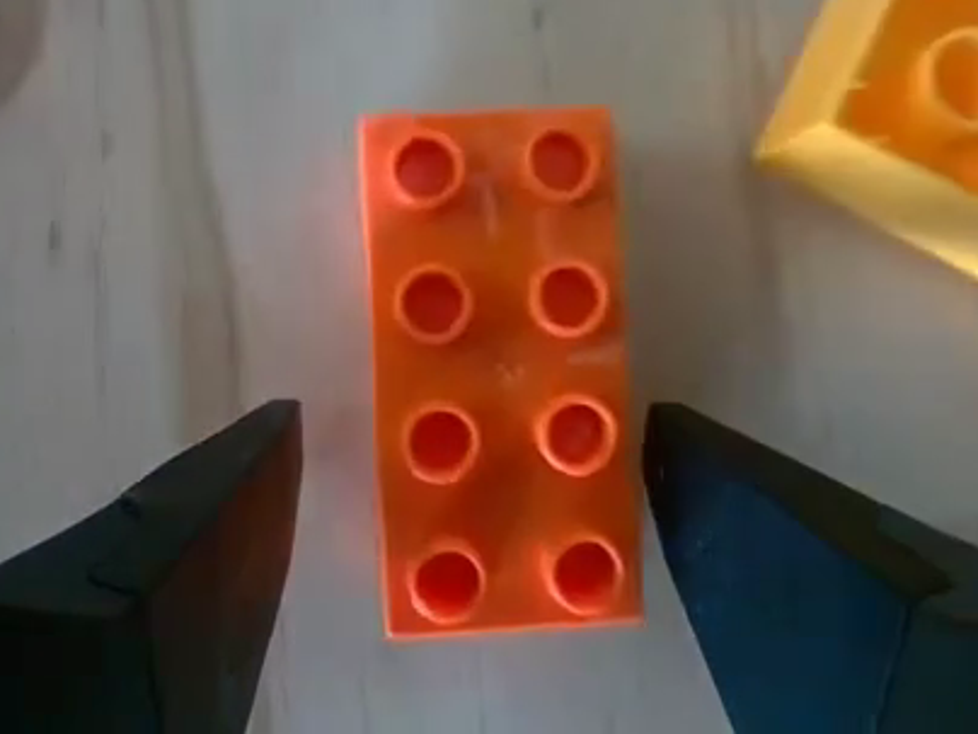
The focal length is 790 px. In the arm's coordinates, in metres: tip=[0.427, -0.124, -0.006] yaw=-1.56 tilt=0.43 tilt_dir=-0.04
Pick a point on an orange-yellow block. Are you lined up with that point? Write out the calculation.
Orange-yellow block: at (490, 185)
Going straight down, the gripper lands at: (489, 442)
Offset right in the picture ~ -0.002 m
Offset up in the picture ~ 0.032 m
Picture right, in the arm's axes = (cos(yaw), sin(yaw)) = (cos(-1.56), sin(-1.56)) = (0.011, -1.000)
Picture up, in the arm's axes = (-sin(yaw), cos(yaw)) = (1.000, 0.011)
Move = offset right * picture right + offset up * picture up = -0.002 * (0.011, -1.000) + 0.032 * (1.000, 0.011) = (0.032, 0.002) m
Target = tip + move = (0.427, -0.124) + (0.032, 0.002) = (0.459, -0.122) m
Distance to move = sqrt(0.032**2 + 0.002**2) = 0.032 m
Lined up (within 0.02 m)? 0.032 >= 0.02, so no
